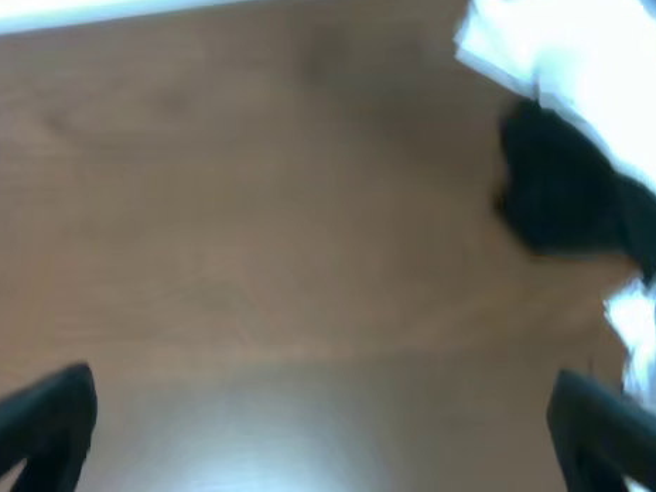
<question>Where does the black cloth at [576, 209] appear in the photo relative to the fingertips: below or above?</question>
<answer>The black cloth at [576, 209] appears above the fingertips in the photo.</answer>
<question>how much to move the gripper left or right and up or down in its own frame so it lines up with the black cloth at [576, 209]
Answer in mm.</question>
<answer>The sideways and vertical offset from the gripper's axis to the black cloth at [576, 209] is 206 mm right and 65 mm down.</answer>
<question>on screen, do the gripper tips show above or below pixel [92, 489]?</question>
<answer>In the image, the gripper tips are above pixel [92, 489].</answer>
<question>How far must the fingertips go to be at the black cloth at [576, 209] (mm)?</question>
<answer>I estimate 352 mm.</answer>
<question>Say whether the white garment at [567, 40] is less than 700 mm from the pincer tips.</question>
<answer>Yes.</answer>
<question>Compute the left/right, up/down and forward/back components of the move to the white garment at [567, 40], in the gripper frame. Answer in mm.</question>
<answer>You'd move 201 mm right, 62 mm up and 341 mm forward.</answer>
